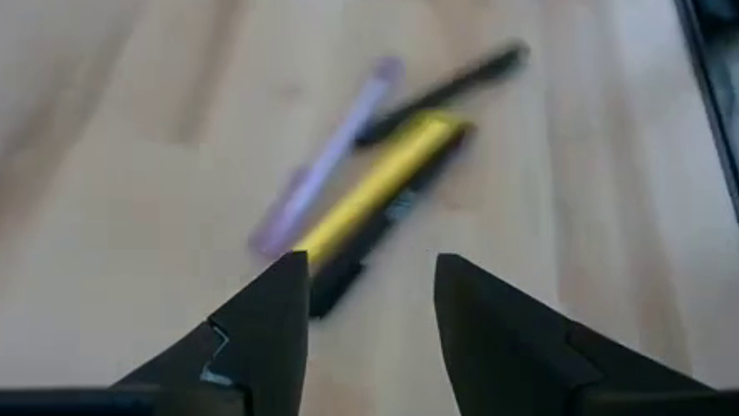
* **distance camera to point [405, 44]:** 11 inches
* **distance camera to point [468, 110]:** 11 inches
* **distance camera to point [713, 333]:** 12 inches
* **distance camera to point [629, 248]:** 12 inches
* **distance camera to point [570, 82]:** 13 inches
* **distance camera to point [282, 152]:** 9 inches
